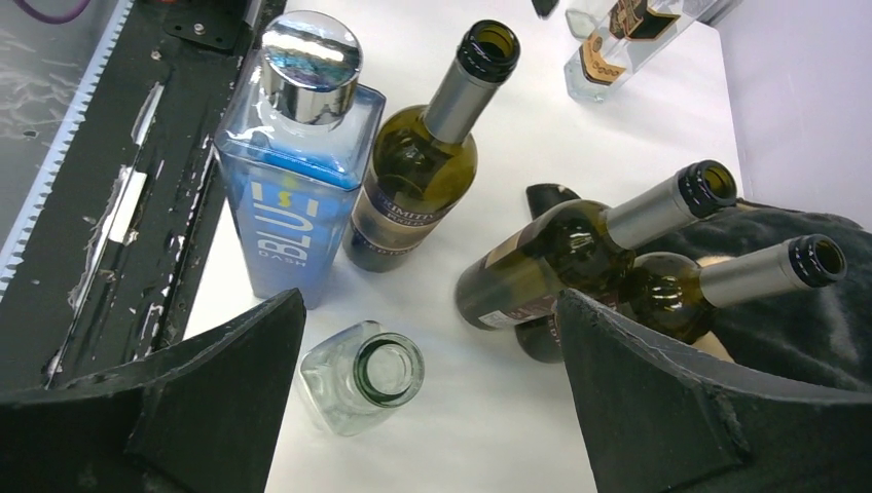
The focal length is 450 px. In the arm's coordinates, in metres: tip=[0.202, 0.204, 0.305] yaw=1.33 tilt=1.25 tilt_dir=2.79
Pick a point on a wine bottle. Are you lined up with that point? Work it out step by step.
Wine bottle: at (571, 251)
Going straight down, the gripper lands at: (325, 367)
Gap right in the picture ≈ 0.135 m
Gap up in the picture ≈ 0.065 m
Picture right, in the arm's axes = (cos(yaw), sin(yaw)) = (cos(1.33), sin(1.33)) = (0.238, 0.971)
Picture up, in the arm's axes = (-sin(yaw), cos(yaw)) = (-0.971, 0.238)
Move = gap right · picture right + gap up · picture up = 0.135 · (0.238, 0.971) + 0.065 · (-0.971, 0.238) = (-0.031, 0.147) m
Target = tip + move = (0.202, 0.204) + (-0.031, 0.147) = (0.171, 0.351) m
Length of the move = √((-0.031)² + 0.147²) = 0.150 m
Lined up (within 0.02 m)? 0.150 ≥ 0.02, so no
